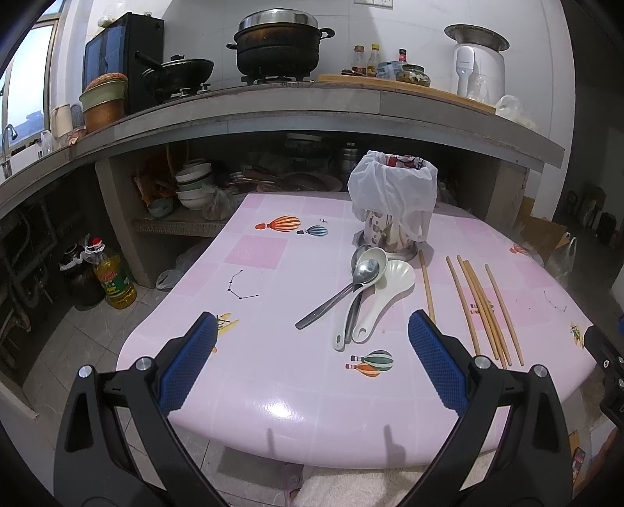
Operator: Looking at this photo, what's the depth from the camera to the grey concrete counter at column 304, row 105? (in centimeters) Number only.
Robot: 45.4
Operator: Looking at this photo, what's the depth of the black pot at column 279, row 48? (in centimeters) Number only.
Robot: 50.6
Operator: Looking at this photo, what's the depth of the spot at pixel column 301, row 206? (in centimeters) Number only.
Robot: 57.0
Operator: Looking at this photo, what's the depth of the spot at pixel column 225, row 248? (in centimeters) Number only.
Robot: 43.5
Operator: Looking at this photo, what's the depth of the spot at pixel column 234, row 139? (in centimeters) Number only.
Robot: 104.8
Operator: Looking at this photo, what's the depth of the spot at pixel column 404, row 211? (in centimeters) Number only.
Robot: 33.9
